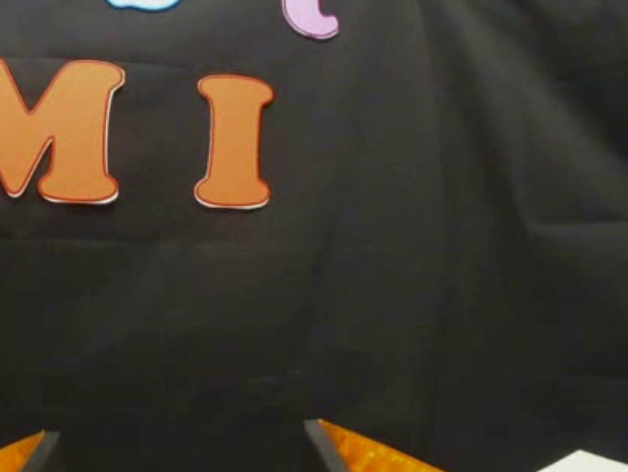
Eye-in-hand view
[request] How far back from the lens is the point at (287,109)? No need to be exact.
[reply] 1.22 m
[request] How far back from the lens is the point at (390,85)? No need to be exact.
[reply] 1.39 m
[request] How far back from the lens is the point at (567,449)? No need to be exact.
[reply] 1.05 m
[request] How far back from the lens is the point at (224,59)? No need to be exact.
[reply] 1.14 m
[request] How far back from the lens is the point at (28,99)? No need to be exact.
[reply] 0.89 m
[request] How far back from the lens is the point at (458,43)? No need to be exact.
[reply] 1.42 m
